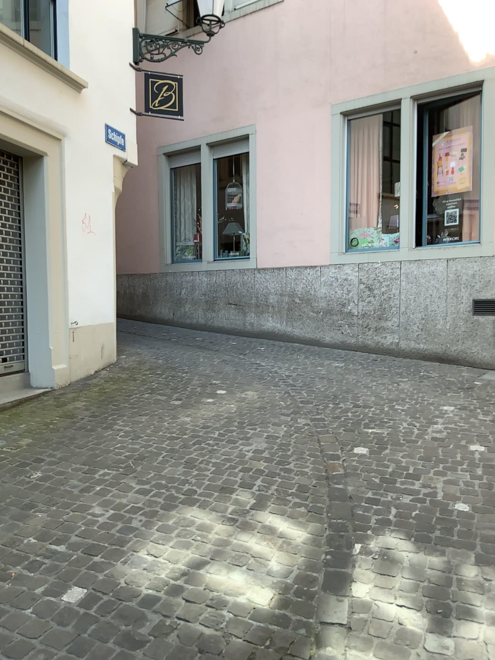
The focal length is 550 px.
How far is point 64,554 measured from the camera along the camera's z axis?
247 centimetres

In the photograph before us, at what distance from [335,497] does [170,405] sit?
2078 millimetres

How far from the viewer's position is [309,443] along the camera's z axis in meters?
3.88

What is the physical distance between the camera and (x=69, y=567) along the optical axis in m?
2.37

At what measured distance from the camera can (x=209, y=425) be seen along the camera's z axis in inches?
167

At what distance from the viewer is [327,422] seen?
4.30 m

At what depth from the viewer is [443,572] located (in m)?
2.33

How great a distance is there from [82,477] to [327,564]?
162 cm

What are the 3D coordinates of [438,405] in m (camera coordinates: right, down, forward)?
(1.62, 0.65, 4.65)

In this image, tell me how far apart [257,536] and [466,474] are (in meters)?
1.42

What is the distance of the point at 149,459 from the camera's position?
11.8 ft

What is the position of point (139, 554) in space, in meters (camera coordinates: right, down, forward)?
(-0.49, 1.02, 2.47)

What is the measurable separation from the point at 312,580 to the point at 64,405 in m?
3.11

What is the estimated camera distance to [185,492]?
311 cm

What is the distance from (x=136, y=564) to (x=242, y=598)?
20.2 inches

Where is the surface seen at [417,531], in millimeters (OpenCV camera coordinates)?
(825, 990, 2664)

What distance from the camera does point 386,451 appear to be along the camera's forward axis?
12.2 ft
